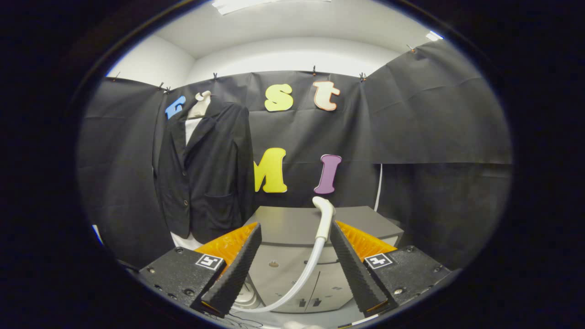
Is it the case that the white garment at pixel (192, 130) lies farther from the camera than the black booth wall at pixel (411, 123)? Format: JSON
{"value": false}
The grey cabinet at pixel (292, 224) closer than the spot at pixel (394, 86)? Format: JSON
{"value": true}
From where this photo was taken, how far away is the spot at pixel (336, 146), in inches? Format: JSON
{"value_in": 37.0}
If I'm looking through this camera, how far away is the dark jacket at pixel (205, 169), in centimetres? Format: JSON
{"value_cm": 44.3}
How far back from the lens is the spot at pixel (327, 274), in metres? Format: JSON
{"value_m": 0.358}
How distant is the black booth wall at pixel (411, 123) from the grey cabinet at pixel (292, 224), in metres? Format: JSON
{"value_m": 0.766}
